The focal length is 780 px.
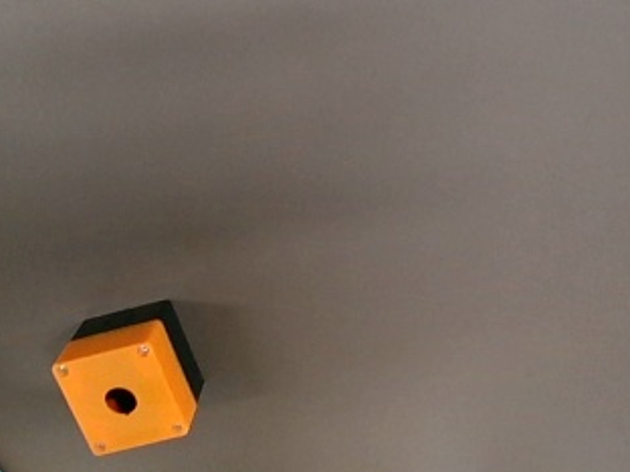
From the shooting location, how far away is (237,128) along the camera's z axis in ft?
1.74

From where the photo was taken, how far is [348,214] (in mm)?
551

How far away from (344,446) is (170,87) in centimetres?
31.1

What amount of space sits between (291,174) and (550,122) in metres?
0.18

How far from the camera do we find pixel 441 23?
0.49 meters

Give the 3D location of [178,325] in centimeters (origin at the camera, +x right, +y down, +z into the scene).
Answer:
(-10.0, 6.7, 59.2)

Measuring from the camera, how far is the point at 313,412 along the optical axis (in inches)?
24.33

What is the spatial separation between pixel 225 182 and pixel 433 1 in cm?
18.6

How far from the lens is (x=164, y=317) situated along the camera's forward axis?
1.883ft

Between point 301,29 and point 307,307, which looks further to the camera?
point 307,307

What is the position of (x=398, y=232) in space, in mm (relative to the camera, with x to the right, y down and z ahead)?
(60, -2, 554)

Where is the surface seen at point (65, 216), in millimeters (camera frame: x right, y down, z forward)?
(-174, -14, 565)

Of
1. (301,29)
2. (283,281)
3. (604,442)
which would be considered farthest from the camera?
(604,442)

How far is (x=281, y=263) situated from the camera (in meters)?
0.57

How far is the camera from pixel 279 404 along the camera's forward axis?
24.26 inches

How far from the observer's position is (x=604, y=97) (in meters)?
0.51

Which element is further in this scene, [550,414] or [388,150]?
[550,414]

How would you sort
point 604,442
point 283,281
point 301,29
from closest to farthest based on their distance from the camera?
1. point 301,29
2. point 283,281
3. point 604,442

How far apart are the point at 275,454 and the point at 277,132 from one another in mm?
267

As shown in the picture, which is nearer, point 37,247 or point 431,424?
point 37,247

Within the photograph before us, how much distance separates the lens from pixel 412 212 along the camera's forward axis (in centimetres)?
54.7

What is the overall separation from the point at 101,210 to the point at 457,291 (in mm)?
260

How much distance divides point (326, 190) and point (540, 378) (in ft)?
0.73
